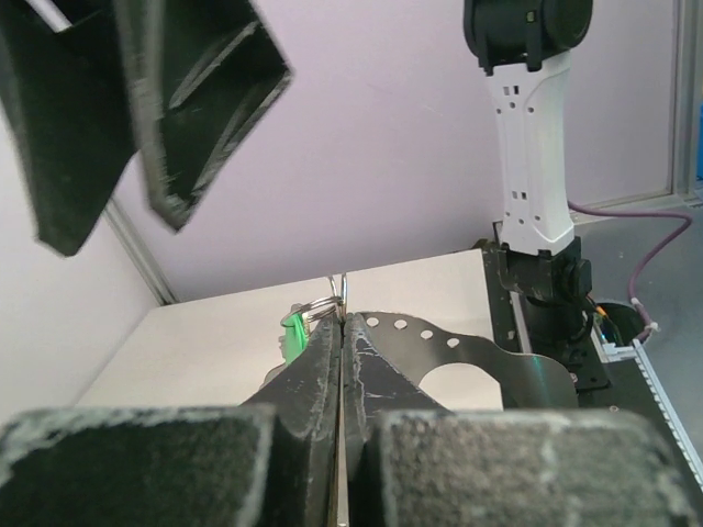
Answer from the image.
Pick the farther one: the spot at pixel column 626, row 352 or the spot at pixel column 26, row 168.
spot at pixel column 626, row 352
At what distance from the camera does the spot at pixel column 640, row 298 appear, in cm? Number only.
60.6
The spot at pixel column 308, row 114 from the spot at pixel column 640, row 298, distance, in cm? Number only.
57.4
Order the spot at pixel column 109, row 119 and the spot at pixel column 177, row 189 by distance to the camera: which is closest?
spot at pixel column 177, row 189
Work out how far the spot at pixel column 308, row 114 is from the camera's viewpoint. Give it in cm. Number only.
80.8
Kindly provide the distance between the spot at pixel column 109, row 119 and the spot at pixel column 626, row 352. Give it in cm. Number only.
56.4
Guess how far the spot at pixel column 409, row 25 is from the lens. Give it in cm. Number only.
71.1
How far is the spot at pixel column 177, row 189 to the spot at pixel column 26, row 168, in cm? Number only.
6.4
